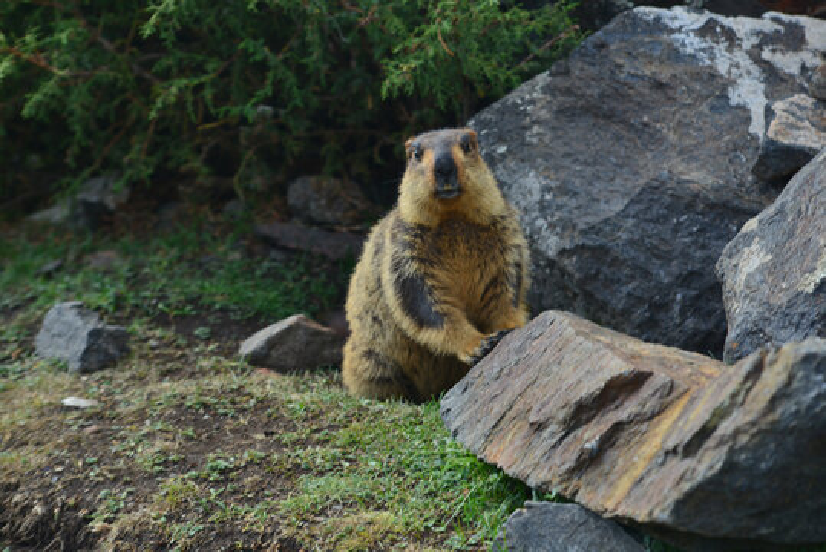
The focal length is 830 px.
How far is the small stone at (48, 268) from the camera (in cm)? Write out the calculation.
Edge pixels: (37, 275), (62, 259)
Real size ≈ 27.3 cm
Size in pixels = √((62 − 37)² + (275 − 259)²) = 30 px
Distance from the camera = focal length × real size / size in pixels = 830 × 27.3 / 30 = 755.3 cm
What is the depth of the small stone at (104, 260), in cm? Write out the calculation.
Edge pixels: (84, 261), (121, 260)
Real size ≈ 34.5 cm
Size in pixels = √((121 − 84)² + (261 − 260)²) = 37 px
Distance from the camera = focal length × real size / size in pixels = 830 × 34.5 / 37 = 773.9 cm
